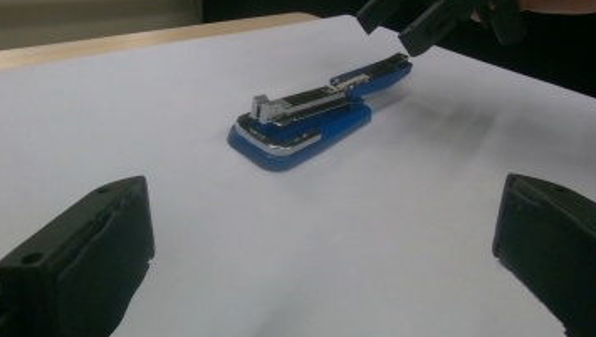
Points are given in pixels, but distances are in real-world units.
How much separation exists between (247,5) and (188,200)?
1354 millimetres

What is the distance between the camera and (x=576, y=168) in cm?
33.0

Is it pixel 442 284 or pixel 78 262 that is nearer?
pixel 78 262

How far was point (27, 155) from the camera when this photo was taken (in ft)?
0.74

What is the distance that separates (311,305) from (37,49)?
414 mm

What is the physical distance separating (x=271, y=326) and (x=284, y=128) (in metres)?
0.14

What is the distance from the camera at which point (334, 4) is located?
1.12 m

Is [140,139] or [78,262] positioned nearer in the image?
[78,262]

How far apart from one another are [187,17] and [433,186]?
5.455 ft

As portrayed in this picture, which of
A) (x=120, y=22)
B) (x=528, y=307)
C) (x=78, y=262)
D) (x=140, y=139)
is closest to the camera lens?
(x=78, y=262)

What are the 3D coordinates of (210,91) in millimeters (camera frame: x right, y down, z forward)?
(-81, -71, 333)

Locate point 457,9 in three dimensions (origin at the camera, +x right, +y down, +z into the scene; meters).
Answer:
(0.116, -0.116, 0.267)

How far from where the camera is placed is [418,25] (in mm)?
269

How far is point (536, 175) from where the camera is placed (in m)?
0.31

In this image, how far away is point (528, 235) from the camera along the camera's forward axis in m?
0.08

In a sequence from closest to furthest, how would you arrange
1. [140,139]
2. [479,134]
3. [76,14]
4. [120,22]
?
[140,139] < [479,134] < [76,14] < [120,22]

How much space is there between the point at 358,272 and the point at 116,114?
0.703ft

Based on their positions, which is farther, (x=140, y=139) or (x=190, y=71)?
(x=190, y=71)

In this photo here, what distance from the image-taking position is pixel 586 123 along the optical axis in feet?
1.37

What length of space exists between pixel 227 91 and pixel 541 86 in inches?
16.64

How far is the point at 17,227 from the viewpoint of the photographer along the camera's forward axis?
0.18 metres

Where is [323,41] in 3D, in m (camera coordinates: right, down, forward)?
(0.034, -0.177, 0.507)

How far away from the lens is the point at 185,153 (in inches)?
9.96
